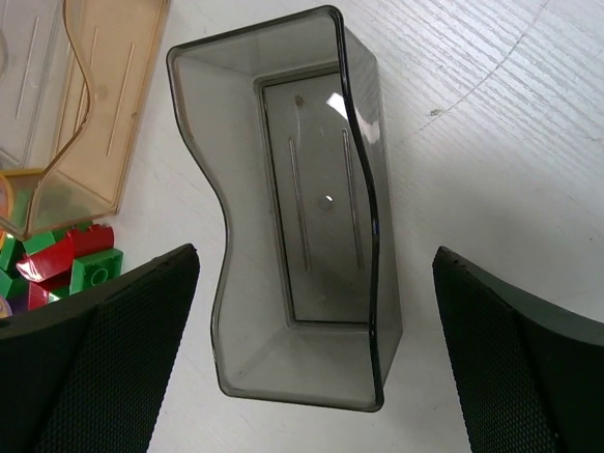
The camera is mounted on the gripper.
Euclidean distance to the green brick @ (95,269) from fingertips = 19.6 centimeters.
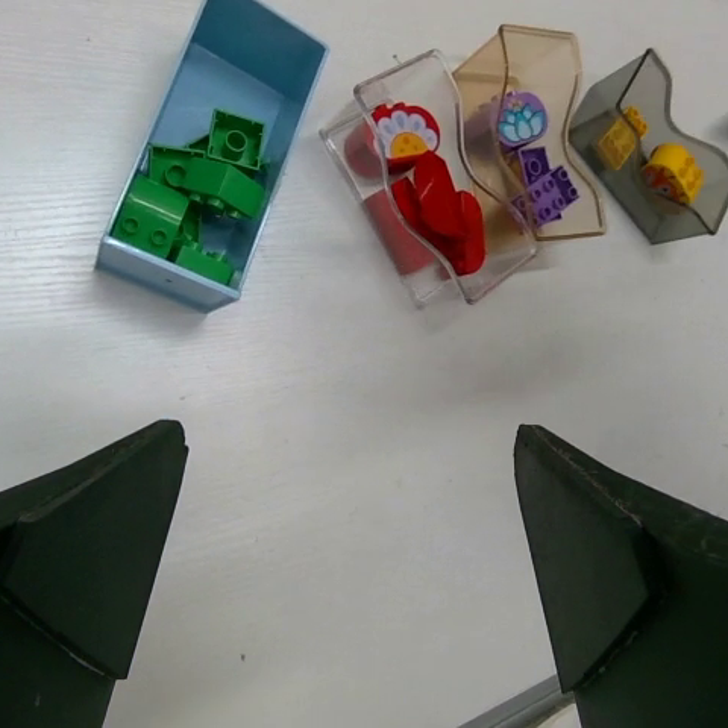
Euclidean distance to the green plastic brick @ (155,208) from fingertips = 24.2 centimeters.
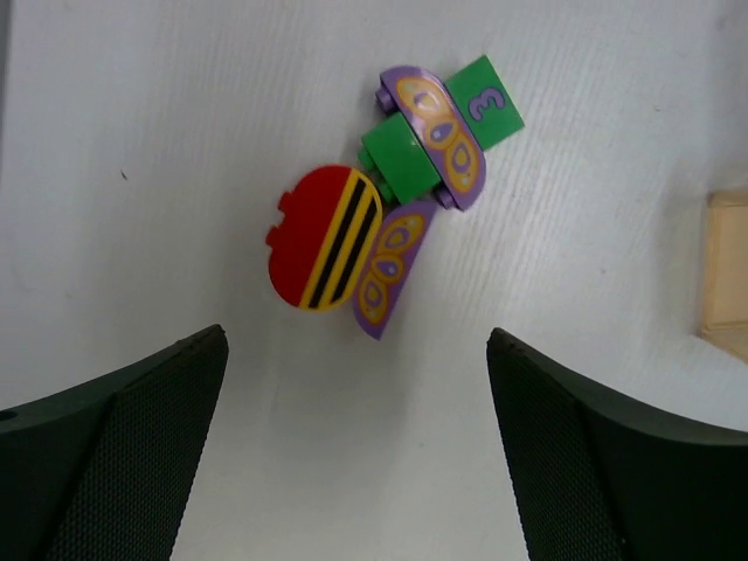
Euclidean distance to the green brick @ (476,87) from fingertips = 10.8 centimeters.
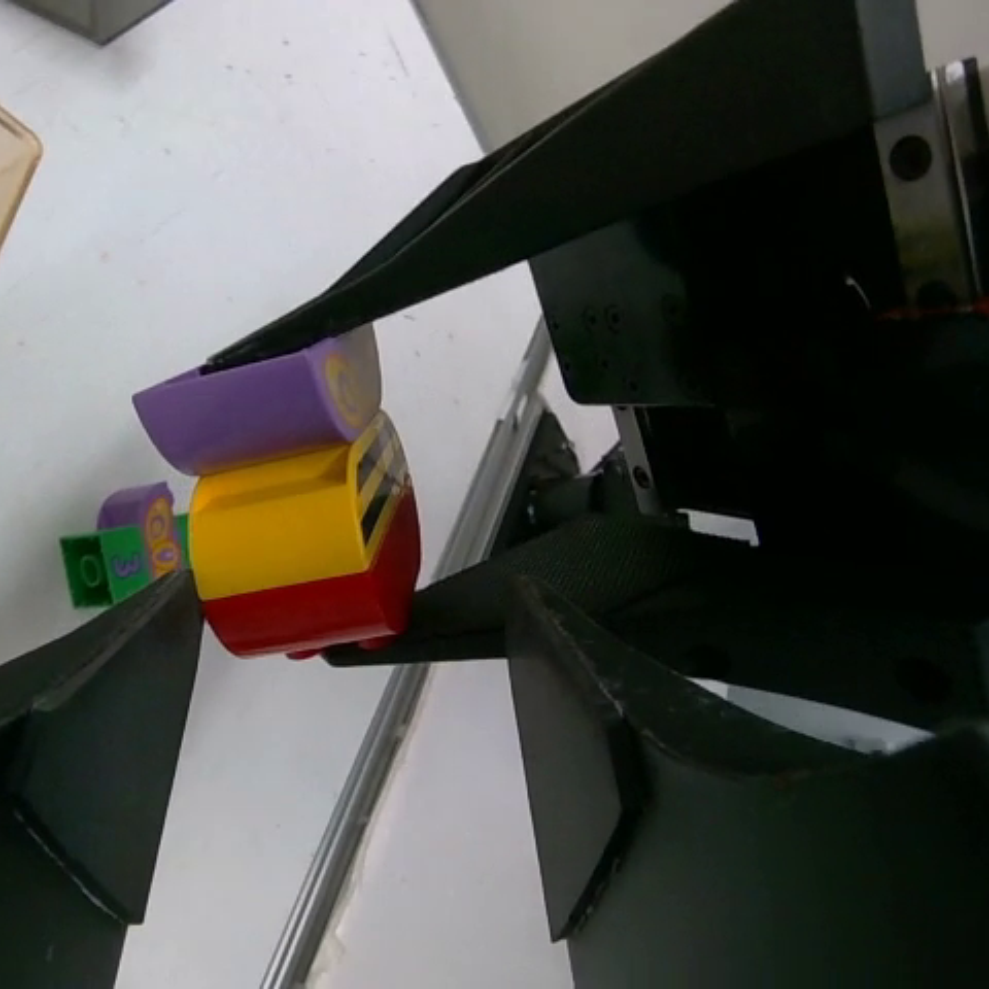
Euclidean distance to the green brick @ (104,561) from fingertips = 22.2 centimeters.
